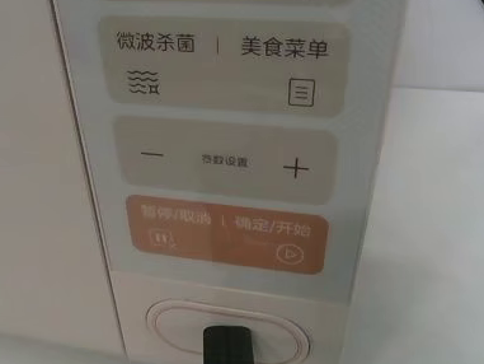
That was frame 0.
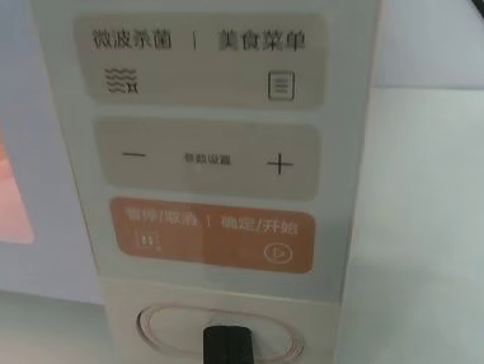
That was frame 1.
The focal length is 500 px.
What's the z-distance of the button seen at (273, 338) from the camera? 16.7 cm
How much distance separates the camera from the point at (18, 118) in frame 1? 13.3 cm
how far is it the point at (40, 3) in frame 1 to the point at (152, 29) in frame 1 2.8 cm
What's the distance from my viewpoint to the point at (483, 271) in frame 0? 26.1 cm
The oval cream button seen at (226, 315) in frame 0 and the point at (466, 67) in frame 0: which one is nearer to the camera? the oval cream button seen at (226, 315) in frame 0
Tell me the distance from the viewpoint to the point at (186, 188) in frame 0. 14.1 cm
